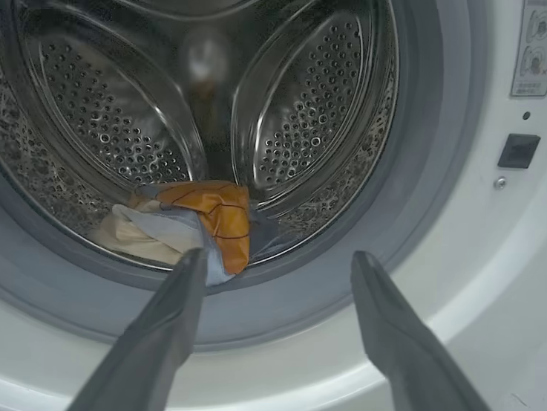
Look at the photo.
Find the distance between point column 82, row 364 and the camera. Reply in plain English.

Seen from the camera, point column 82, row 364 lies at a depth of 28.2 cm.

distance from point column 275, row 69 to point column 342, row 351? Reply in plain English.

Measured point to point, point column 275, row 69 and point column 342, row 351 are 37.1 cm apart.

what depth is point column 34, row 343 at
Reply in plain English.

From the viewpoint of this photo, point column 34, row 343 is 26.6 cm away.

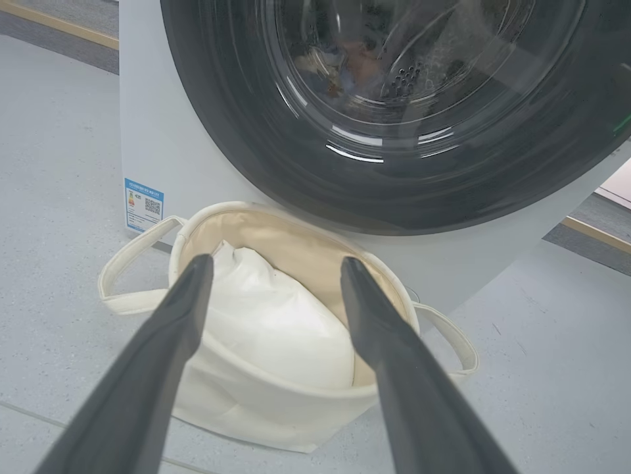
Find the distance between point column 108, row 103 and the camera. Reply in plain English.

Seen from the camera, point column 108, row 103 lies at a depth of 91.0 cm.

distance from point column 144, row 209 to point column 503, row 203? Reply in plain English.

Measured point to point, point column 144, row 209 and point column 503, row 203 are 53.5 cm apart.

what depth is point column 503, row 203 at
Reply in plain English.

From the viewpoint of this photo, point column 503, row 203 is 38.9 cm away.

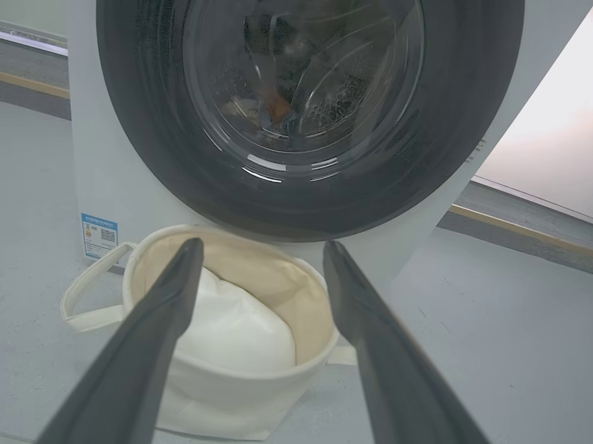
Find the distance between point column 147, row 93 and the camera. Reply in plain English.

Seen from the camera, point column 147, row 93 lies at a depth of 36.6 cm.

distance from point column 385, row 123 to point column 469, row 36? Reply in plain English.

Measured point to point, point column 385, row 123 and point column 469, row 36 are 13.6 cm apart.

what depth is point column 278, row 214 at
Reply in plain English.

From the viewpoint of this photo, point column 278, row 214 is 47.4 cm away.

